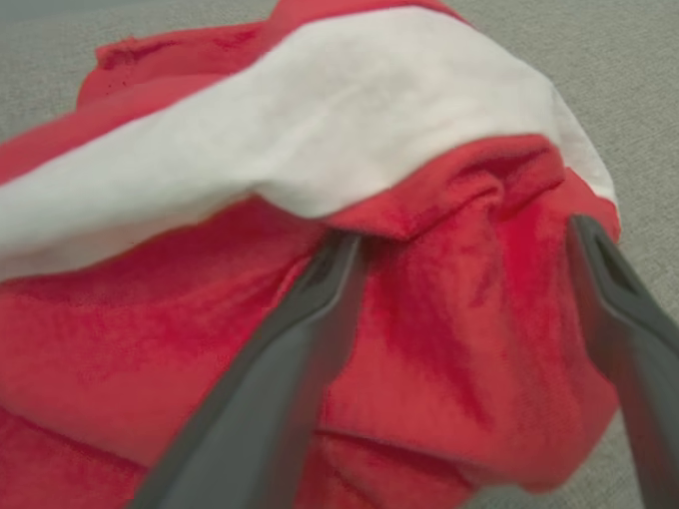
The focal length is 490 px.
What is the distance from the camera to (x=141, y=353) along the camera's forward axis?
0.332 feet

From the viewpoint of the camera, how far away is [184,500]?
0.06m

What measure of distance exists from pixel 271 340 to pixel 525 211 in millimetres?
61

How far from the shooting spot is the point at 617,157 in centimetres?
19.5

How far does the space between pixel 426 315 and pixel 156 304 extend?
52mm

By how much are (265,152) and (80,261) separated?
0.04 metres

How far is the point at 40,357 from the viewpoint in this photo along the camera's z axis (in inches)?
3.91

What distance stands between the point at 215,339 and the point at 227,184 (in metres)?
0.03

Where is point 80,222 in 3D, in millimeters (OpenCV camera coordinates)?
(-44, -6, 94)

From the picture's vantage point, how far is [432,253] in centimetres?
9.2

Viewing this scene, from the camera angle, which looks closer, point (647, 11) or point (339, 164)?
point (339, 164)

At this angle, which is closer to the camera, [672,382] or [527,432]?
[672,382]

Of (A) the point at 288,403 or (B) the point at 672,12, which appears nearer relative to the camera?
(A) the point at 288,403

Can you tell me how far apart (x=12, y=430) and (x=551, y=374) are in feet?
0.34

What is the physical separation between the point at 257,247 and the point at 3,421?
0.06 m

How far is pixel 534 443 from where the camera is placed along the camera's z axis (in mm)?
89

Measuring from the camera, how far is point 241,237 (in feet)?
0.34

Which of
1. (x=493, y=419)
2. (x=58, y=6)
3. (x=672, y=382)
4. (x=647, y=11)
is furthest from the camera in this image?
(x=58, y=6)

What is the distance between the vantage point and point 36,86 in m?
0.23

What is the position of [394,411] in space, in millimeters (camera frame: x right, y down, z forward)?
(10, 29, 92)

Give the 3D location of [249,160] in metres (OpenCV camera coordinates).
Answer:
(-0.015, -0.017, 0.089)

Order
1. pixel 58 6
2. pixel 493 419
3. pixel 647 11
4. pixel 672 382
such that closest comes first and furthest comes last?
pixel 672 382 → pixel 493 419 → pixel 647 11 → pixel 58 6

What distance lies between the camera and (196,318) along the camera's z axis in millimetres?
103
